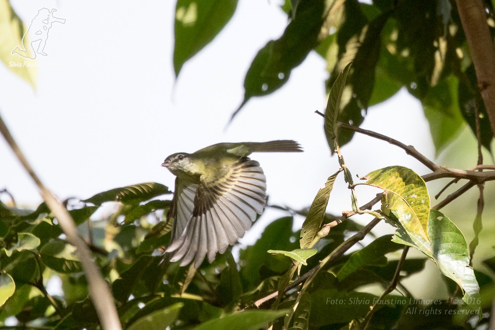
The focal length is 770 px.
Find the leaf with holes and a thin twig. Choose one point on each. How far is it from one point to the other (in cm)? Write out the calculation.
Leaf with holes: at (445, 252), depth ≈ 56.3 cm
Thin twig: at (392, 141), depth ≈ 59.0 cm
Offset across the image ≈ 8.8 cm
Depth offset = 59.0 − 56.3 = 2.7 cm
Distance = √(offset across the image² + depth offset²) = √(8.8² + 2.7²) = 9.2 cm
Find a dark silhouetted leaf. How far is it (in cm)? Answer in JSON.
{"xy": [130, 194], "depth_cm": 73.0}
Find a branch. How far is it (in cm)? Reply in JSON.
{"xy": [324, 261], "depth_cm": 57.0}
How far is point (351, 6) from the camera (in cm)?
81.4
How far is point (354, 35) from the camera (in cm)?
81.4
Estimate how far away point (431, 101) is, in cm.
89.3
